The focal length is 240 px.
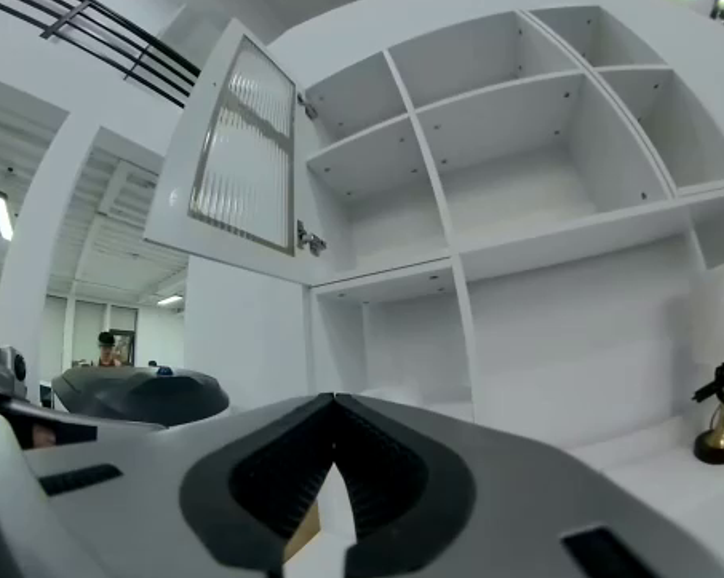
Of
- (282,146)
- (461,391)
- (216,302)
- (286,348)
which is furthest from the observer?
(216,302)

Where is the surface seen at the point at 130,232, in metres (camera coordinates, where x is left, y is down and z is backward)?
(2.890, -0.714, -2.194)

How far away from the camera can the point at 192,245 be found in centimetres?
25.7

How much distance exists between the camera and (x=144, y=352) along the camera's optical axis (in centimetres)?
410.2

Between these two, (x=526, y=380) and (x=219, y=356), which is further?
(x=219, y=356)

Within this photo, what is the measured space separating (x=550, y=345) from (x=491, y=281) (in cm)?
20.8

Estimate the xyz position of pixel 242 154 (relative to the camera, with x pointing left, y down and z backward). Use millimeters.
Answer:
(208, -242, -362)

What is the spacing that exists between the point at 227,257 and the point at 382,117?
79.7 cm

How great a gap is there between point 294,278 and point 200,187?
22.2 centimetres

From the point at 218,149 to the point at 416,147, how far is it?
0.456 metres

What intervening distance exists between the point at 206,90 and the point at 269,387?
2.985ft

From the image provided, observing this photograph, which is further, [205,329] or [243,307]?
[205,329]

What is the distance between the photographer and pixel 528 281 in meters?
0.538

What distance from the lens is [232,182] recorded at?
33.4cm

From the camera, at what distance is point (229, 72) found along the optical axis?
34.6 cm

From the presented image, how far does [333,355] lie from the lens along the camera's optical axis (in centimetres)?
49.7

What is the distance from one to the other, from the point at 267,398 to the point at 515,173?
3.602 ft

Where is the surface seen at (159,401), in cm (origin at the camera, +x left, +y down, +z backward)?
(50.3, 29.2, -45.4)

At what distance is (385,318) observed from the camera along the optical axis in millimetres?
667

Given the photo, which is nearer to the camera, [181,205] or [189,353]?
[181,205]

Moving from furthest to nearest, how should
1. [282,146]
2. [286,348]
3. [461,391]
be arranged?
1. [286,348]
2. [461,391]
3. [282,146]

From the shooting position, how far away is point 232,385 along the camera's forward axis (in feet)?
3.051

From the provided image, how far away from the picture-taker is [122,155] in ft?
3.509
